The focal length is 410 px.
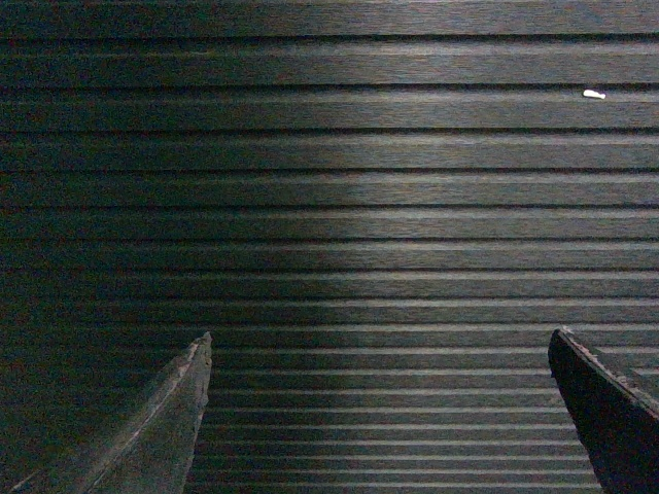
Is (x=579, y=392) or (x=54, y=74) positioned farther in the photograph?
(x=54, y=74)

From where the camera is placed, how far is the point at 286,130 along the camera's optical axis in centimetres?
24.6

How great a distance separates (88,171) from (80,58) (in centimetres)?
6.6

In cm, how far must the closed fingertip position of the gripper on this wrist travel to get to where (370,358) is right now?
23.8

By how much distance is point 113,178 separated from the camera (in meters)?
0.259

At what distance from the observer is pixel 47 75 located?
23.1 centimetres

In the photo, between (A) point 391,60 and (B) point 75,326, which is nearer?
(A) point 391,60

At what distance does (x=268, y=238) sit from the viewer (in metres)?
0.278

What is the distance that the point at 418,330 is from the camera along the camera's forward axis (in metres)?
0.318

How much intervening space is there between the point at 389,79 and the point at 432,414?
0.276 m

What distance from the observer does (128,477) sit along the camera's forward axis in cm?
6.8

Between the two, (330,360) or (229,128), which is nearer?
(229,128)

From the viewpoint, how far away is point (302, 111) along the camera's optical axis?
23.9 centimetres

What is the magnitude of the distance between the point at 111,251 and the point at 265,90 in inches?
6.14

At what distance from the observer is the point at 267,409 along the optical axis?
1.181 ft

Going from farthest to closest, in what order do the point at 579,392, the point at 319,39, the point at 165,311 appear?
1. the point at 165,311
2. the point at 319,39
3. the point at 579,392

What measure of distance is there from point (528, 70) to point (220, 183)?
0.625 feet

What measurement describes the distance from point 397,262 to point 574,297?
13.3cm

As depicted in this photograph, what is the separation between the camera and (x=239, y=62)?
226 mm

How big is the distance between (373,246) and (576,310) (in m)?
0.160

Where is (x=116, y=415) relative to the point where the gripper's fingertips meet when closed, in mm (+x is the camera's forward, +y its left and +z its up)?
(-26, 50, -7)

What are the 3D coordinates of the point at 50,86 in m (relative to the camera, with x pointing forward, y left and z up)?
(0.234, 0.163, 0.096)

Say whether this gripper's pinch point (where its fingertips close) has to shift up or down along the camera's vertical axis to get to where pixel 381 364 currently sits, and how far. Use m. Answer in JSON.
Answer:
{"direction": "down", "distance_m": 0.066}

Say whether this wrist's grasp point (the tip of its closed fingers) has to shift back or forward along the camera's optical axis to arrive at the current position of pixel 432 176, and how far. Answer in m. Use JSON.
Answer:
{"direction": "forward", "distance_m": 0.156}

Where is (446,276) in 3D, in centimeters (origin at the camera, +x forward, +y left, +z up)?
(29.4, -7.7, -1.5)

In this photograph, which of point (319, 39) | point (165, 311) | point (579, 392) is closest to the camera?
point (579, 392)

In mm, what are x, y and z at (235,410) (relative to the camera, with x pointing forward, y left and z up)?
(360, 90, -135)
